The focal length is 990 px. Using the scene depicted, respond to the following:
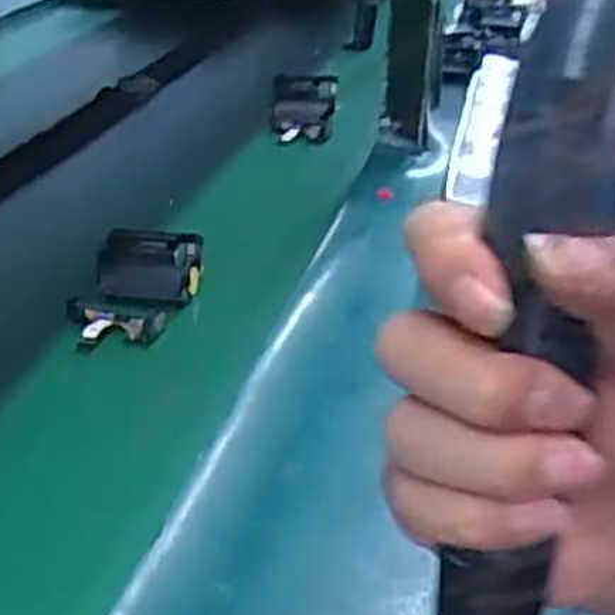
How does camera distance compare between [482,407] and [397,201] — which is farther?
[397,201]

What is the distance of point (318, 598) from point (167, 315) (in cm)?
28.2

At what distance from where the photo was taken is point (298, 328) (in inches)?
24.76

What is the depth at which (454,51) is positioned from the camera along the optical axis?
4.019 ft

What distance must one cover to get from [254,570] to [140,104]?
2.491 feet

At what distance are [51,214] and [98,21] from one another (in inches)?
27.32

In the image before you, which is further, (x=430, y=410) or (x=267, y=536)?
(x=267, y=536)

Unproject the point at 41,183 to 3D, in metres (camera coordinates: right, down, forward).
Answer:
(-0.243, -0.113, 0.910)

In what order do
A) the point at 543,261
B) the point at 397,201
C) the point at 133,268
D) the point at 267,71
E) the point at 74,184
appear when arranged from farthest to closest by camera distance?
the point at 267,71 > the point at 74,184 > the point at 397,201 > the point at 133,268 > the point at 543,261

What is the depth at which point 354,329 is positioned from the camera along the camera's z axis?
0.630 meters

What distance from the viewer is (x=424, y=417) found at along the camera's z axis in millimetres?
259

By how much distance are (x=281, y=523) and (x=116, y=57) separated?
46.88 inches

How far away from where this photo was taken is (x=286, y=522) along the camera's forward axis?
1.586ft

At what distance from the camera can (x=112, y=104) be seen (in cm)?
107.1

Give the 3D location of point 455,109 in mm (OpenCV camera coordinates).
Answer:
(160, -213, 1119)

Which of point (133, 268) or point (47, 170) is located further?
point (47, 170)

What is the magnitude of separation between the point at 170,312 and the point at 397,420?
1.400ft

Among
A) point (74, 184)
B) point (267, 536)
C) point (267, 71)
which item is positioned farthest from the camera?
point (267, 71)

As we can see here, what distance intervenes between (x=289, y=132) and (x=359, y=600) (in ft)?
2.212

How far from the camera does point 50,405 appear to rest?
0.597 metres

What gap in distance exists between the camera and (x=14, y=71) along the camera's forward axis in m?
1.436

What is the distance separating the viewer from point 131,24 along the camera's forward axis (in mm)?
1523

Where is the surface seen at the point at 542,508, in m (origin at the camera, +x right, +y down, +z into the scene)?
(0.061, 0.052, 0.257)
